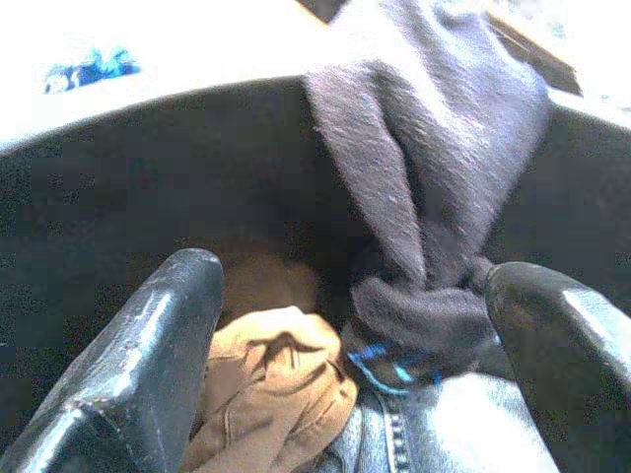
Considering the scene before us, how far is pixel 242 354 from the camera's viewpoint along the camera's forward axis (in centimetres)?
18.8

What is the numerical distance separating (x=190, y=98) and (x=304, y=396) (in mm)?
145

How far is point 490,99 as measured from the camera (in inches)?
5.03

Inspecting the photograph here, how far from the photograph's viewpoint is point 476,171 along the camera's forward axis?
12.2 cm

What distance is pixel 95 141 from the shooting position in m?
0.11

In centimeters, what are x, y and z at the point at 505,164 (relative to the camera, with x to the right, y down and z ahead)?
(6.1, -2.3, 13.0)

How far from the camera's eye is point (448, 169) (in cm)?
11.8

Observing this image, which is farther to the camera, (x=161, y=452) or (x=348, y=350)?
(x=348, y=350)

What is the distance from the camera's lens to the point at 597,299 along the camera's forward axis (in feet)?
0.23

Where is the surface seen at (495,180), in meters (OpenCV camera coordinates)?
(0.056, -0.018, 0.127)

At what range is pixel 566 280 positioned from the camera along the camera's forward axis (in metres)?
0.08

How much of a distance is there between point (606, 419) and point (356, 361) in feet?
0.42

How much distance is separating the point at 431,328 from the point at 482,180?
5.3 cm

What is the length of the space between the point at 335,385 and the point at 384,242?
10.6 centimetres

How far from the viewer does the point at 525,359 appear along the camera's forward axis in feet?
0.28

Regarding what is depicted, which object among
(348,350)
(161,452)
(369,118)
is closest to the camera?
(161,452)

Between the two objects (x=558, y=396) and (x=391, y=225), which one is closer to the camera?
(x=558, y=396)

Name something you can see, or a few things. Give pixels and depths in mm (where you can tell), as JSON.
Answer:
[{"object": "dark grey garment", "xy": [423, 148], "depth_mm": 117}, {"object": "tan garment", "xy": [276, 384], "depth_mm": 193}, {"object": "basket wall", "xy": [118, 176]}]
